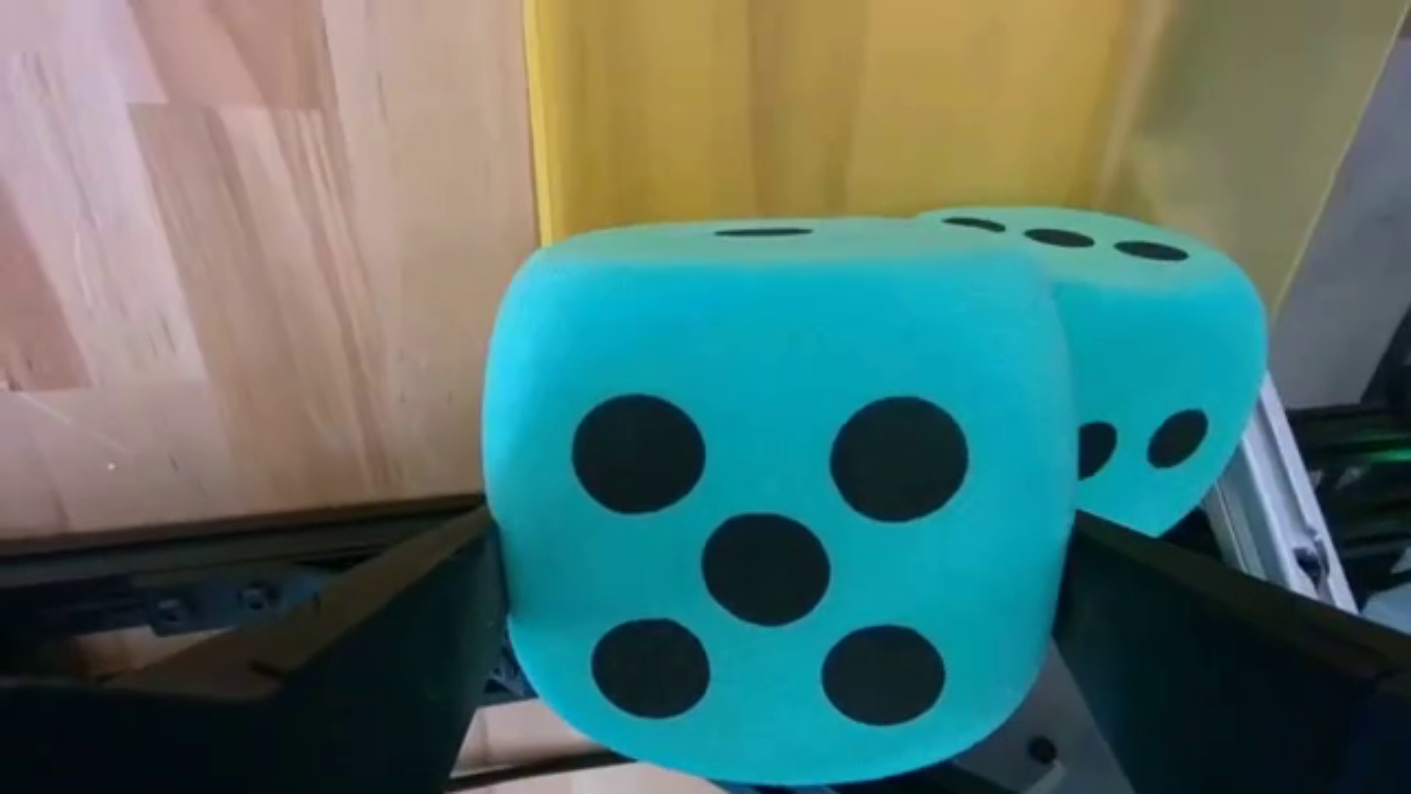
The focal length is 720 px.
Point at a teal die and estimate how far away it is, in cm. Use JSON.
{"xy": [781, 444], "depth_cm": 8.6}
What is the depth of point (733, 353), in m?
0.08
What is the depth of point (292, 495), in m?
0.21
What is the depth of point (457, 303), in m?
0.20
